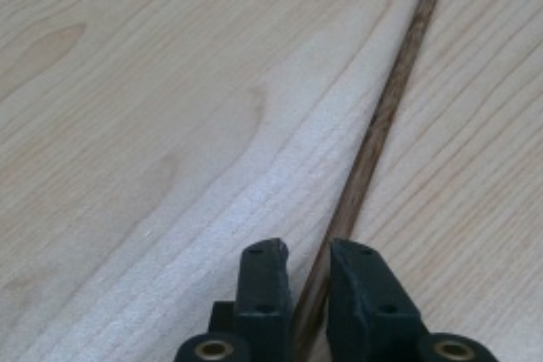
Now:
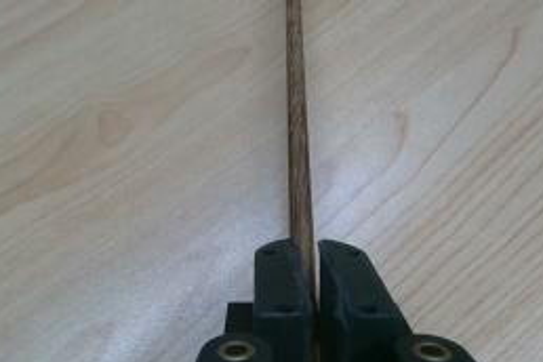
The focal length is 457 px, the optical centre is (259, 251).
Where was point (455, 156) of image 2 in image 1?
[320, 135]
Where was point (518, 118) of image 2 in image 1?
[394, 83]
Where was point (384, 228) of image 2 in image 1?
[234, 229]
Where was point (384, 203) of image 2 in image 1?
[235, 198]
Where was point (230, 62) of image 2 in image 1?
[61, 43]
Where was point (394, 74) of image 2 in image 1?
[253, 42]
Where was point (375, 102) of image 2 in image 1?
[229, 77]
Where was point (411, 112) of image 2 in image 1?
[271, 86]
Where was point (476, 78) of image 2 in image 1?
[348, 39]
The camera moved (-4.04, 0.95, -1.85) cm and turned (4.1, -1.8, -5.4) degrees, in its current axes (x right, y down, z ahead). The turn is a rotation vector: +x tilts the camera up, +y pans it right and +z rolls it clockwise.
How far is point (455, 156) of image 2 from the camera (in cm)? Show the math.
Same point in image 1: (320, 135)
Lens distortion: small
Corrected for the turn = (320, 135) rotated by (-4.1, 1.8, 5.4) degrees = (343, 176)
Shift in x = 343 - 455 = -112 px
Pixels from centre = 343 - 259 = 84 px
Depth = (focal length * move right - pixels from centre * move ahead) / shift = (457 * (-4.04) - 84 * (-1.85)) / (-112) = (-1846.28 - (-155.4)) / (-112) = -1690.88 / (-112) = 15.1 cm
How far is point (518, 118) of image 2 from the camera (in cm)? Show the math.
Same point in image 1: (394, 83)
Lens distortion: small
Corrected for the turn = (394, 83) rotated by (-4.1, 1.8, 5.4) degrees = (420, 131)
Shift in x = 420 - 518 = -98 px
Pixels from centre = 420 - 259 = 161 px
Depth = (focal length * move right - pixels from centre * move ahead) / shift = (457 * (-4.04) - 161 * (-1.85)) / (-98) = (-1846.28 - (-297.85)) / (-98) = -1548.43 / (-98) = 15.8 cm
